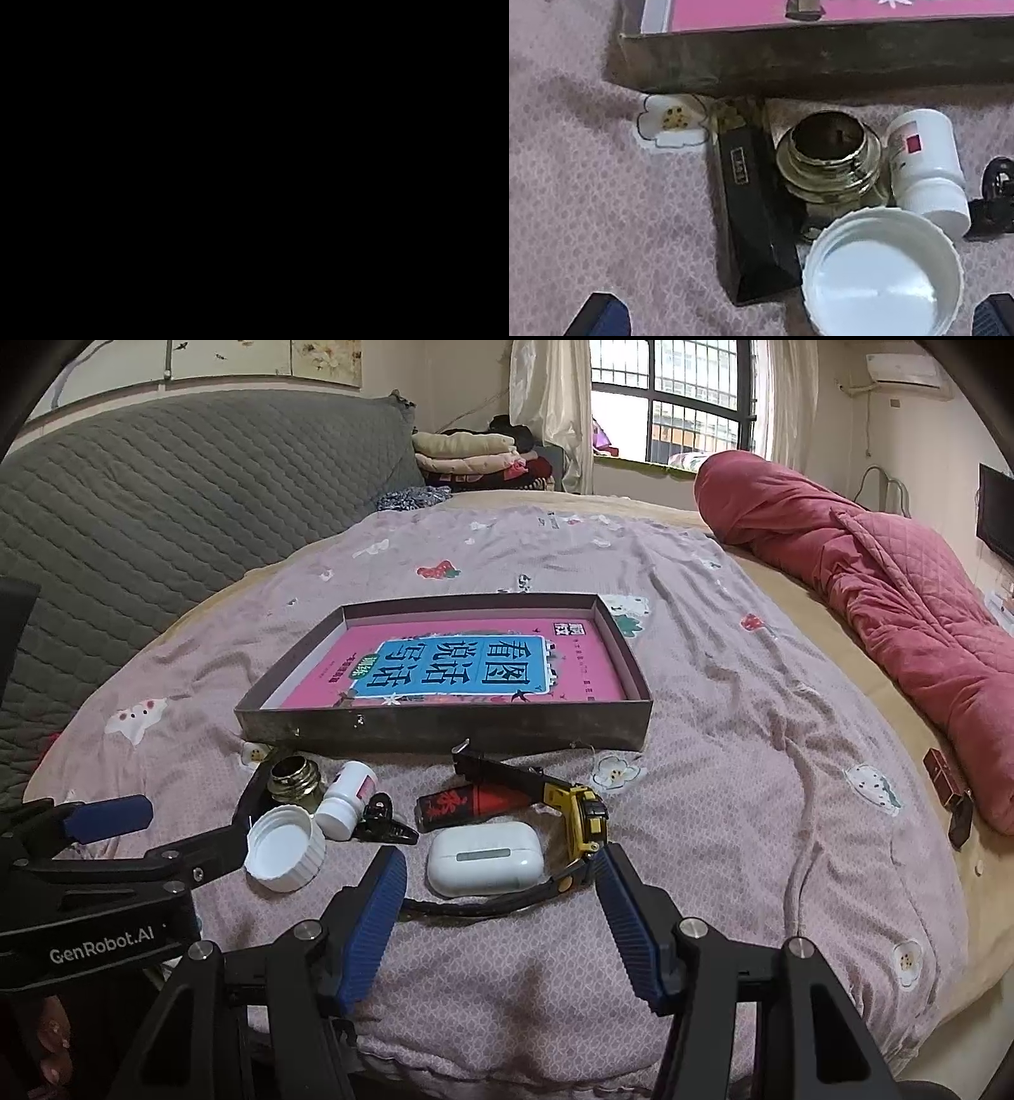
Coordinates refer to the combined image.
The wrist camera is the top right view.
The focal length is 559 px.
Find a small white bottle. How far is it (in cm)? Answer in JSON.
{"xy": [929, 166], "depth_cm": 19.4}
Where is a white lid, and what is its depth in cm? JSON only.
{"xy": [884, 290], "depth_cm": 17.2}
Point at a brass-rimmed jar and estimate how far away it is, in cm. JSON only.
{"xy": [832, 161], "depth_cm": 18.2}
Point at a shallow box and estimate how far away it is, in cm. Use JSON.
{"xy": [906, 69], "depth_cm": 22.3}
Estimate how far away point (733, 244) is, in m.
0.182
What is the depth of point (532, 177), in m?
0.198
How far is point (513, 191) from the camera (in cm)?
19.3
